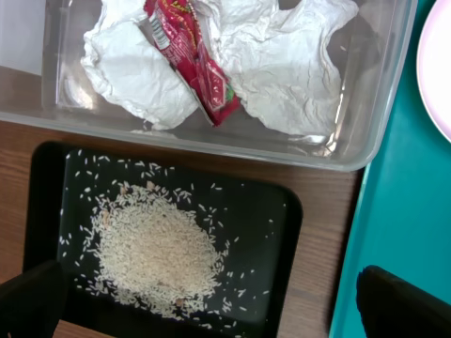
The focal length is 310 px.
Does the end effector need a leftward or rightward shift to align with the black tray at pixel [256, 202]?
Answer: right
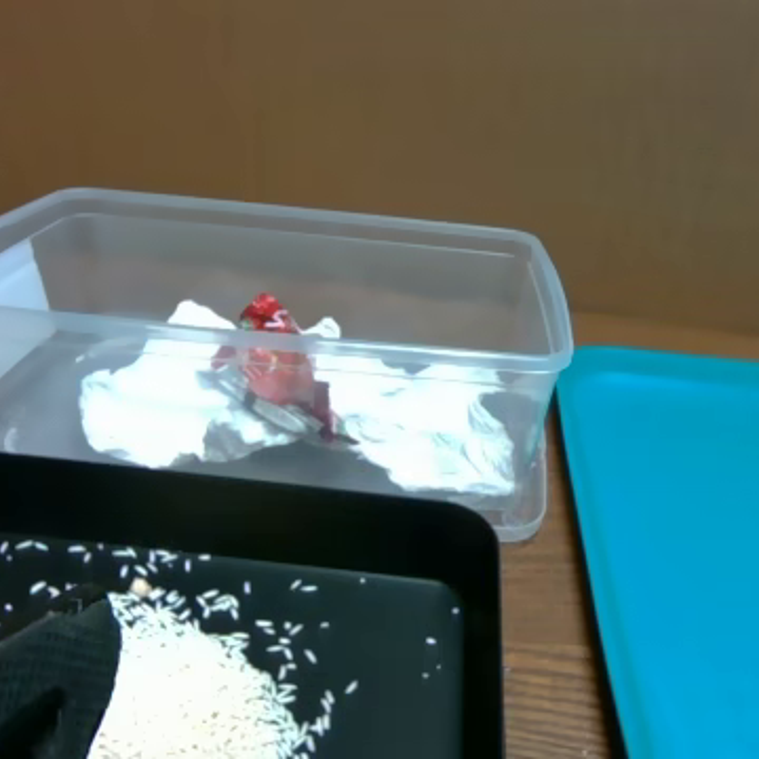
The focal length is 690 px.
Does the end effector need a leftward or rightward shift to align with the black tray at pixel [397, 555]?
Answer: left
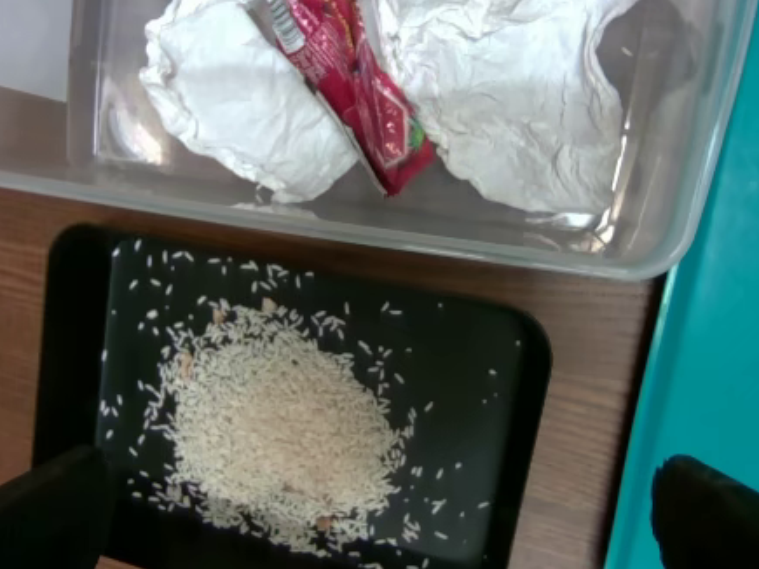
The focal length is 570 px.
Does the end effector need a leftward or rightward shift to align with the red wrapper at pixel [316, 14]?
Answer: left
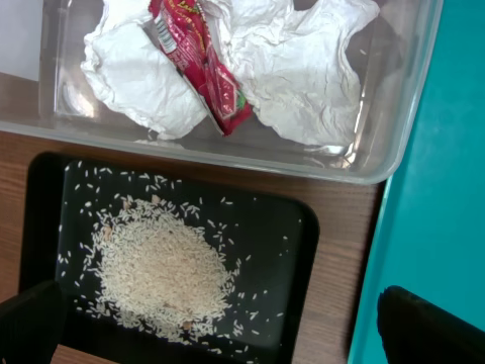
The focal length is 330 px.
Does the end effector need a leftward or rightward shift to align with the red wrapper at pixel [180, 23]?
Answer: left
